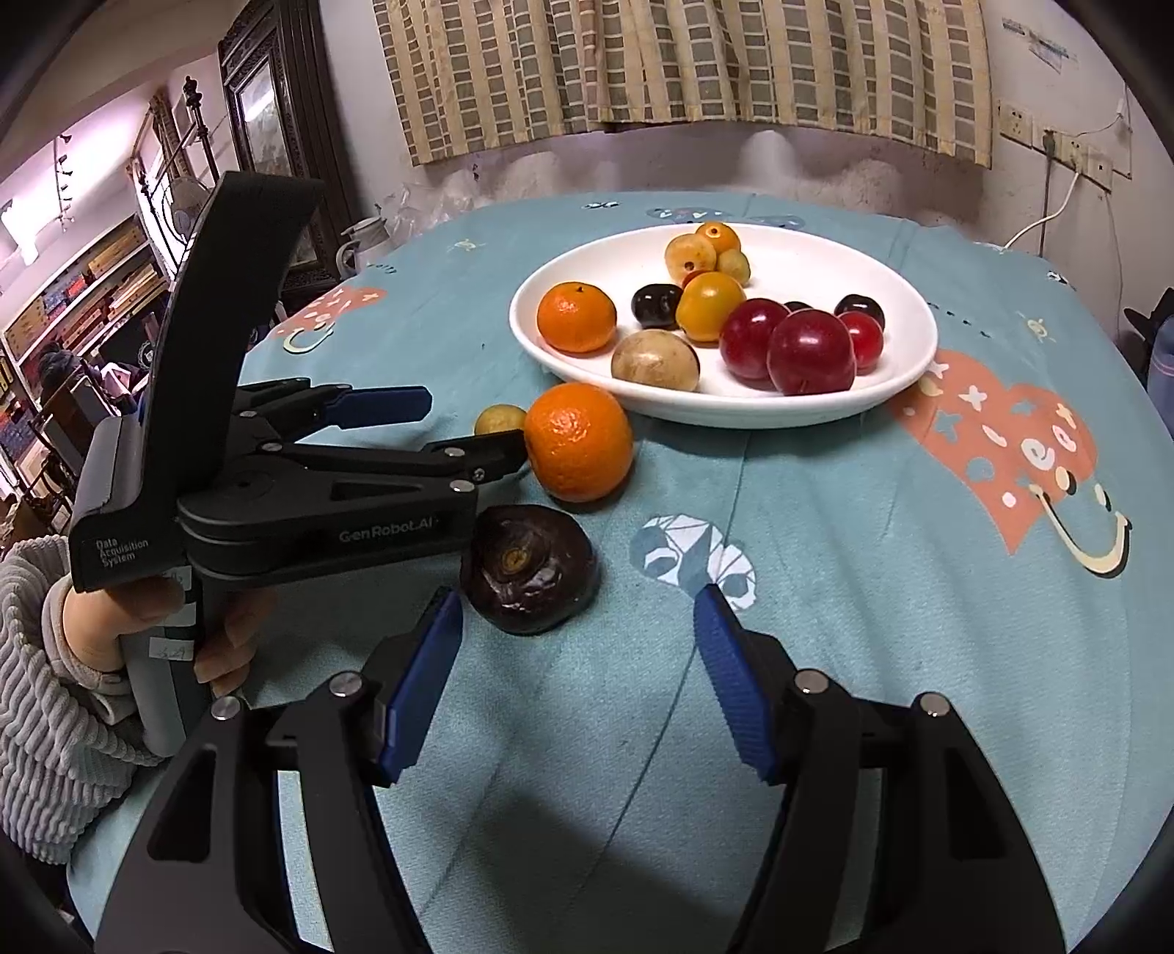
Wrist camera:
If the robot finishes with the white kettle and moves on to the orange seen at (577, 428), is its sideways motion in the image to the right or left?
right

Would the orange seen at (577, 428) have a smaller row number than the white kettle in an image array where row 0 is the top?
no

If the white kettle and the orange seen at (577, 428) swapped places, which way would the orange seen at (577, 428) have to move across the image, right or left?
left

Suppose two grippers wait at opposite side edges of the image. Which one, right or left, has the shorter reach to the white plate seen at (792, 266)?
right

